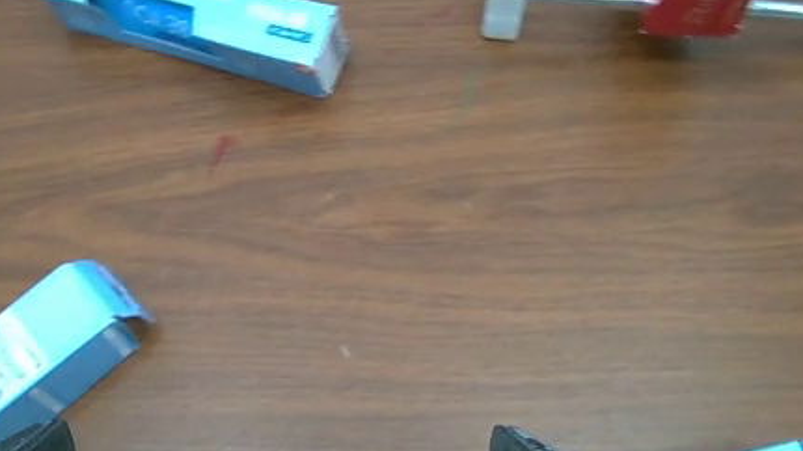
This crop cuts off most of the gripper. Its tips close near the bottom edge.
**Is the light blue toothpaste box located at <282, 40> less than 57 centimetres from the gripper's fingertips?**
Yes

